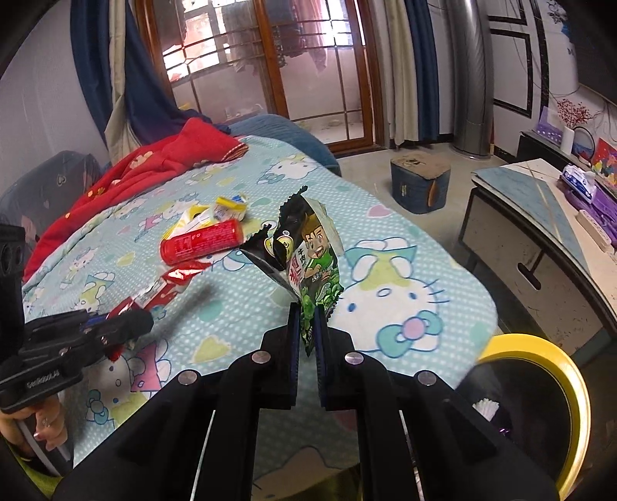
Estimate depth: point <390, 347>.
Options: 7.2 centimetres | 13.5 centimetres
13.5 centimetres
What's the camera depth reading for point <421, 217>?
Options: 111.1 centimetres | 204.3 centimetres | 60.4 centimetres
111.1 centimetres
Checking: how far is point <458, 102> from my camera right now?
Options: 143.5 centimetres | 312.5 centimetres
143.5 centimetres
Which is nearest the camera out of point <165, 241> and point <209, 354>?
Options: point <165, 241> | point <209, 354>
point <209, 354>
